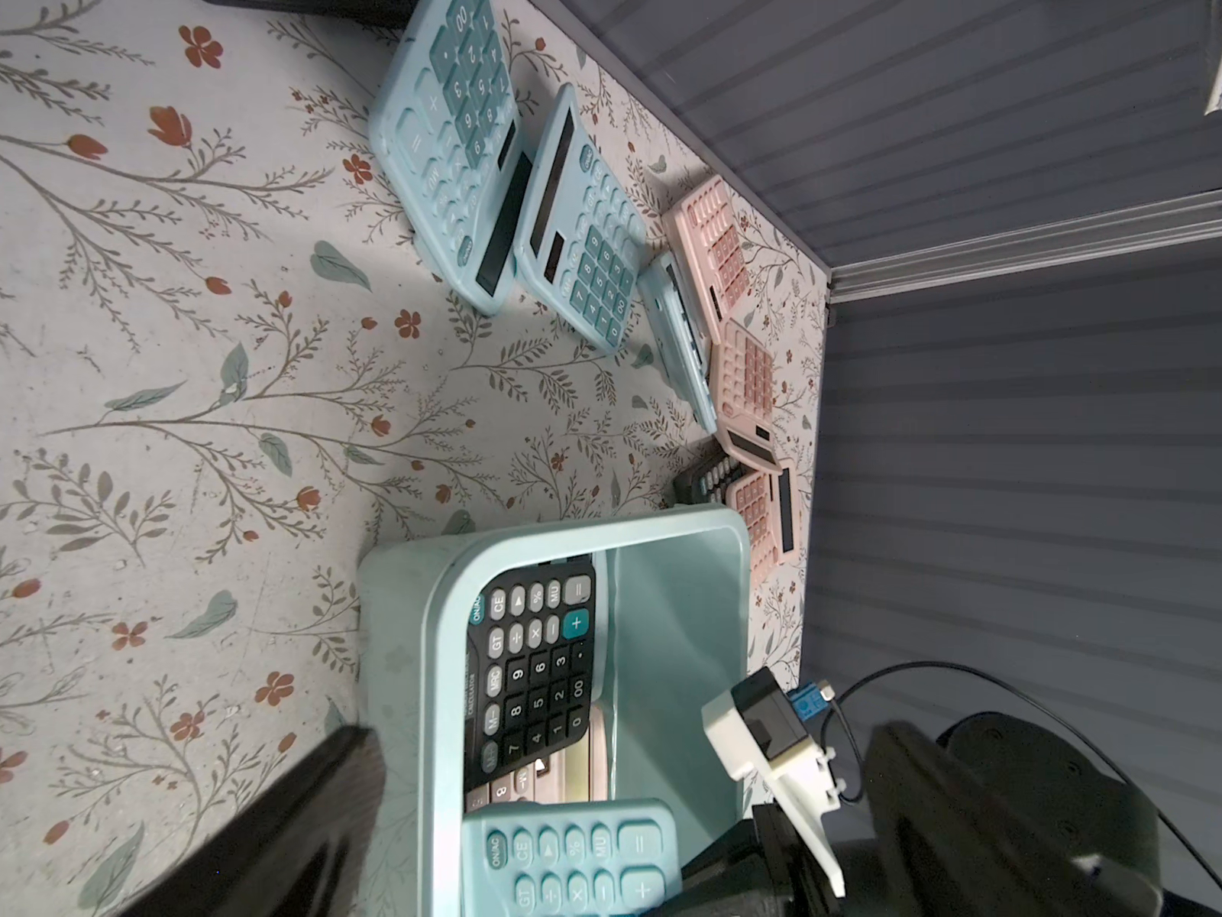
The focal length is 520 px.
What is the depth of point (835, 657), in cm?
77.0
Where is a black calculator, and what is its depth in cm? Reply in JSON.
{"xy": [528, 635], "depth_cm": 31.9}
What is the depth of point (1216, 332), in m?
0.544
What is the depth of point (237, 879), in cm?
6.2
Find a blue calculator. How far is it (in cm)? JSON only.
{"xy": [447, 144], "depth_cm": 26.0}
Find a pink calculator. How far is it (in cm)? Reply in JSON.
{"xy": [702, 231], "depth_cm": 48.0}
